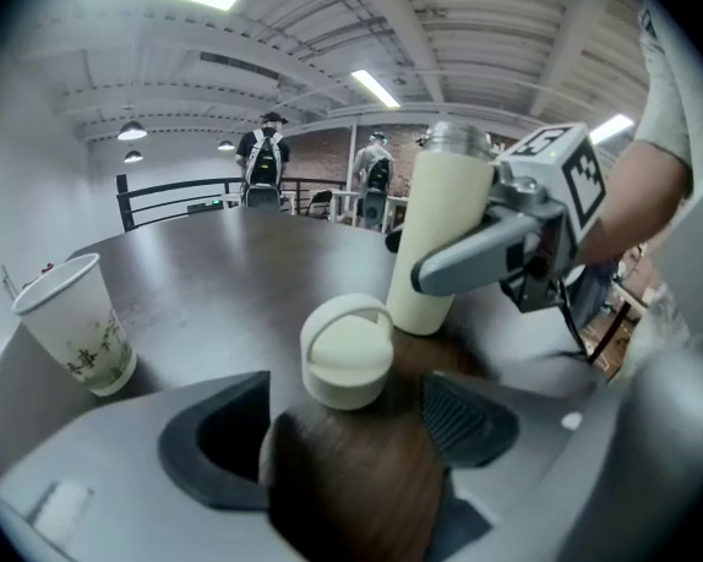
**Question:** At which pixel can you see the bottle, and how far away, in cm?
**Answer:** 440,243, 13.0 cm

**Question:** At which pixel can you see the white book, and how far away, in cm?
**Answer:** No white book in view, so I can't say.

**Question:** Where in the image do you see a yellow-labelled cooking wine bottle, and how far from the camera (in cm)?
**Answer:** This image doesn't seem to have a yellow-labelled cooking wine bottle in it.

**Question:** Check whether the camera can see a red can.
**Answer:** Nope.

